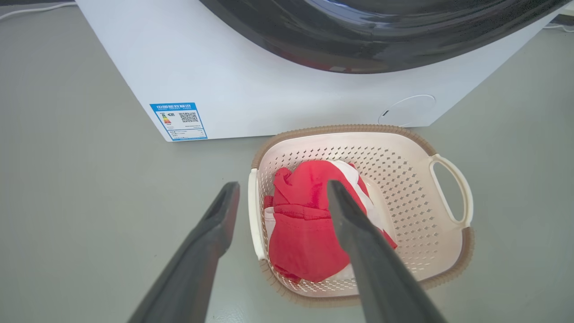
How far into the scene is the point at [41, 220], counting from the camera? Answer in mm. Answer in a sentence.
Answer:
From where the picture was taken, the point at [41, 220] is about 372 millimeters away.
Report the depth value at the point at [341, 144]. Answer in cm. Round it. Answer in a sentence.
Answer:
The point at [341, 144] appears at a camera distance of 40 centimeters.
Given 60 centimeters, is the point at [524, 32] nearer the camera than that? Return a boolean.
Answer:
True
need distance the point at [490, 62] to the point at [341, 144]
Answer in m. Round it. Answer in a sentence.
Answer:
The segment joining the point at [490, 62] and the point at [341, 144] has a length of 0.30 meters.
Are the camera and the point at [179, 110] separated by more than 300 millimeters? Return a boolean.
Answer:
True
